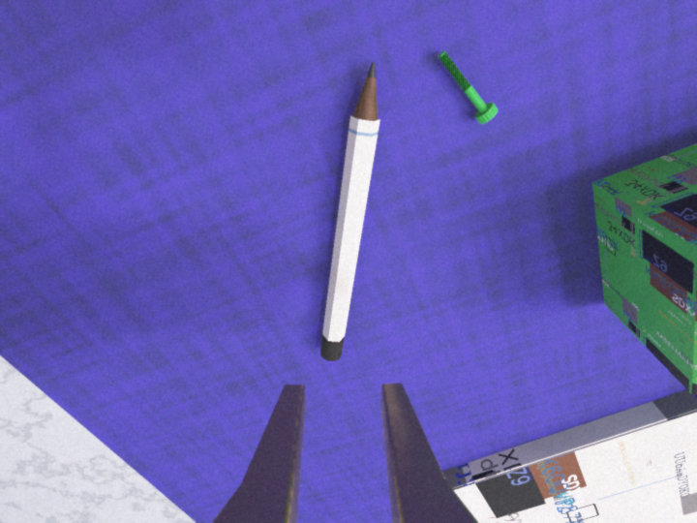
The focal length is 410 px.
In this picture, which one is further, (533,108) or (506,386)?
(506,386)

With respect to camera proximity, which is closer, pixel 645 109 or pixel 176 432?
pixel 645 109

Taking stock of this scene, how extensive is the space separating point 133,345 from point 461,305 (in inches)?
6.07

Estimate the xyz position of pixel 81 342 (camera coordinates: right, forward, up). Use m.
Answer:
(-0.124, 0.190, -0.037)

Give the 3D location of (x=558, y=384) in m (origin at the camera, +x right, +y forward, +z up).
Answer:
(0.112, 0.219, -0.066)

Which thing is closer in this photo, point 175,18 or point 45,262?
point 175,18

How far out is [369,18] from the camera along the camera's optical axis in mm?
129

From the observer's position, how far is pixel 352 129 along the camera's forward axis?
0.140 m

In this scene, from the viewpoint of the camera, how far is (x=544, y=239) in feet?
0.568

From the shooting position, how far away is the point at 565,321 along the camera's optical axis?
197 mm

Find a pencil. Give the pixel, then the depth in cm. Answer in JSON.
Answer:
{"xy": [350, 216], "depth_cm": 15.3}

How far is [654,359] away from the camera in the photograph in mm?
213

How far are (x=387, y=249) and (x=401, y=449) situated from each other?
0.093 meters

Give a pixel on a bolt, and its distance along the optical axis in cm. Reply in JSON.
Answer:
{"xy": [469, 91], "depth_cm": 13.7}

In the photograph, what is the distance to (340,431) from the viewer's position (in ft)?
0.757

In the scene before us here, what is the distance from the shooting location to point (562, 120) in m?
0.148

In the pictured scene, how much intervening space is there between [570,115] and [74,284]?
0.208 meters

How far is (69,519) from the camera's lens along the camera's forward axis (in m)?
1.763

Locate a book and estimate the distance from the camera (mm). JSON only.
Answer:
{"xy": [593, 471], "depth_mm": 240}

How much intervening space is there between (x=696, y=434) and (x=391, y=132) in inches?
9.41
